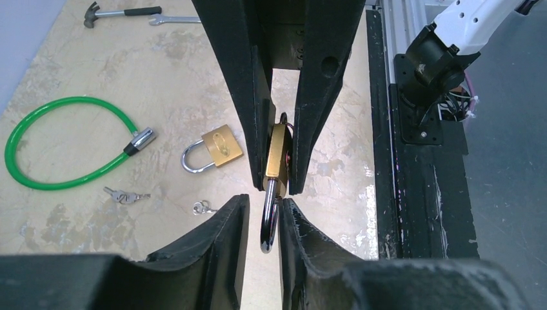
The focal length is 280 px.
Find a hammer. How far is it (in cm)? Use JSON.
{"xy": [89, 13], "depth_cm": 61.8}
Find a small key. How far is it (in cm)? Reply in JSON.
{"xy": [202, 208], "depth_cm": 45.0}
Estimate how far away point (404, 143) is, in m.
0.486
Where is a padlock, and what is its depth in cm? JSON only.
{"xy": [219, 139], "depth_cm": 48.2}
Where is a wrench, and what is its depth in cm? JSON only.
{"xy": [158, 19], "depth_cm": 61.9}
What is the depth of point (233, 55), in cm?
12.2
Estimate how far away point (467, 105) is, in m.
0.509
